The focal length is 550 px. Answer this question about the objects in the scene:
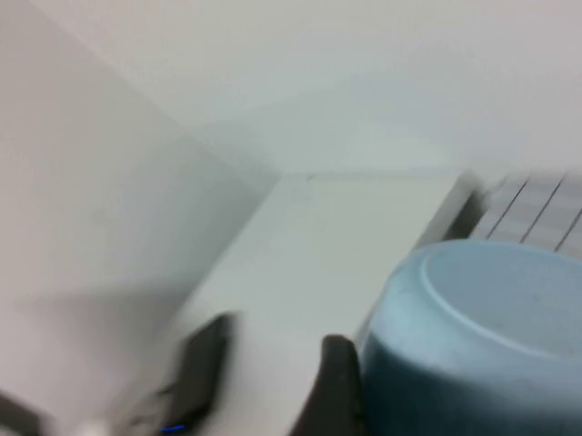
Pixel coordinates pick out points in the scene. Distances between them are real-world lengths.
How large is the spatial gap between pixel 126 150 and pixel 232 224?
0.263 meters

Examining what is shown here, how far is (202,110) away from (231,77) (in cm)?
17.3

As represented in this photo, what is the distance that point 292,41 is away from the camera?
572 millimetres

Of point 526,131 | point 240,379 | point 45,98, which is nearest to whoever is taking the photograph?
point 526,131

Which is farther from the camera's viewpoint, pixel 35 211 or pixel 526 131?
pixel 35 211

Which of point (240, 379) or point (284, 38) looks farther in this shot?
point (240, 379)

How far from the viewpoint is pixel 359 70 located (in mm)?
548

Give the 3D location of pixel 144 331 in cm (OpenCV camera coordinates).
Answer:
(-28.8, 22.2, 113.7)

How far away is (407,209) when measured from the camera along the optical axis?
0.719 metres

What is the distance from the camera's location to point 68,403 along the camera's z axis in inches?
43.31

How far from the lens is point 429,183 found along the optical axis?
68.5cm

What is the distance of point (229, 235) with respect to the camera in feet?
3.819

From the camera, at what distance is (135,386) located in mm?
1008

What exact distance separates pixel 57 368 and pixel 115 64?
59.1cm

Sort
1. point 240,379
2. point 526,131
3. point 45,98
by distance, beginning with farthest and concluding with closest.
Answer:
1. point 45,98
2. point 240,379
3. point 526,131

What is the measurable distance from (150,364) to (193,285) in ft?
0.641

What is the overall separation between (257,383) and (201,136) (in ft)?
1.551

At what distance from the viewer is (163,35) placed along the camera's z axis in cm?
72.8

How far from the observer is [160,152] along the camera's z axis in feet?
3.513

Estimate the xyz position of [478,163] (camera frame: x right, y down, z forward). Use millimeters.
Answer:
(204, -64, 579)

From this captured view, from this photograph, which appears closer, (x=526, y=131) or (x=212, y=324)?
(x=526, y=131)

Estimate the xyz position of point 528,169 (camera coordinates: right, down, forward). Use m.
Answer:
(0.237, -0.054, 0.537)

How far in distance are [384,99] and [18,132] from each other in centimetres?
69.0
